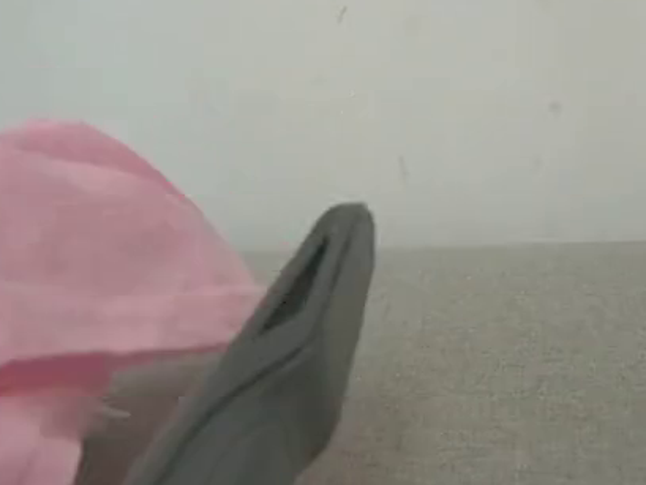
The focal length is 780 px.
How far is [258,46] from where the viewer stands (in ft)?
1.965

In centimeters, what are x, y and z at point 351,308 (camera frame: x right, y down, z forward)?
(0.4, 0.8, 10.0)

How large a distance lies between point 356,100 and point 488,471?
351mm

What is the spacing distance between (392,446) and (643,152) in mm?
337

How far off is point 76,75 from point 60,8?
0.053 m

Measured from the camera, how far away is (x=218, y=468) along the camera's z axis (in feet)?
0.255

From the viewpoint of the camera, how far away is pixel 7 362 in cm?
20.5

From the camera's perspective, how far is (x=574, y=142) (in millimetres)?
566

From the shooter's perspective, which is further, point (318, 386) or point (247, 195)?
point (247, 195)

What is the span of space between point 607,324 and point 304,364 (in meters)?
0.324

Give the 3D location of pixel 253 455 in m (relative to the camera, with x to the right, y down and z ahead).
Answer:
(-0.006, 0.020, 0.080)

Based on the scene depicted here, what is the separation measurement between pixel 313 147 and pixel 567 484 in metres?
0.388

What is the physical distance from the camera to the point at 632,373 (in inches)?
13.42

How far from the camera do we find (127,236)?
241 millimetres

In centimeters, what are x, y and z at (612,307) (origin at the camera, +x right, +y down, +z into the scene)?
(14.7, 3.6, 39.1)

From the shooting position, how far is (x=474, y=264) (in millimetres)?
465

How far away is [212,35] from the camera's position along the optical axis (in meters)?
0.604

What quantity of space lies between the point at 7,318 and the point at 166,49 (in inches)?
17.54

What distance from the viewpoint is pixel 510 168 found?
0.594 meters
